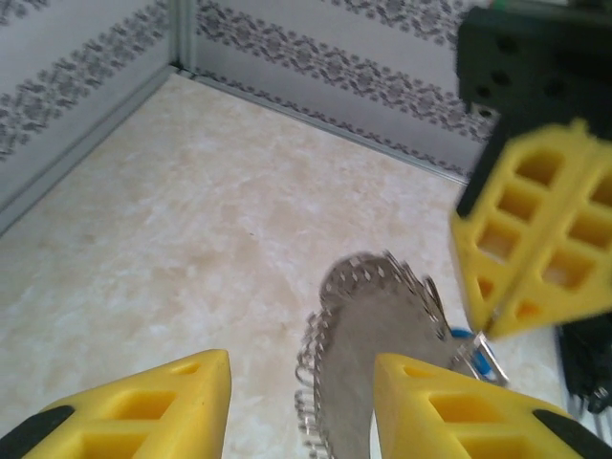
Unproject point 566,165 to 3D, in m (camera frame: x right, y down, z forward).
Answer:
(0.073, -0.018, 0.101)

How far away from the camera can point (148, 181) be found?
527 millimetres

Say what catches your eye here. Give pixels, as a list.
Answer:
- key (467, 337)
- keyring (379, 315)

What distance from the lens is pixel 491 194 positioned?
0.111m

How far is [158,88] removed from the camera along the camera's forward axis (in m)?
0.657

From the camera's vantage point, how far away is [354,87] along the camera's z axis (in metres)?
0.704

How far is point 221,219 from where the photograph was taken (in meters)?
0.516

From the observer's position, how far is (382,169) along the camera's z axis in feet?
2.149

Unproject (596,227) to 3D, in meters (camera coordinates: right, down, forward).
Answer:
(0.080, -0.002, 0.101)

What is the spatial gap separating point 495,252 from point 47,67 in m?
0.554

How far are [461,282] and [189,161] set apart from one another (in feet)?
1.685

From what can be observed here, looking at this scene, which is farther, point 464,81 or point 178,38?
point 178,38

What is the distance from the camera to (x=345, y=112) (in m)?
0.748

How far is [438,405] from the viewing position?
0.072 meters

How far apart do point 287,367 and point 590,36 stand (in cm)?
38.5

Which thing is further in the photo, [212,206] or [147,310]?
[212,206]

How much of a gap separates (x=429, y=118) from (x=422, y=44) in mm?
136

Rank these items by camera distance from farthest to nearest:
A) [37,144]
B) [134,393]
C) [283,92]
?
[283,92], [37,144], [134,393]
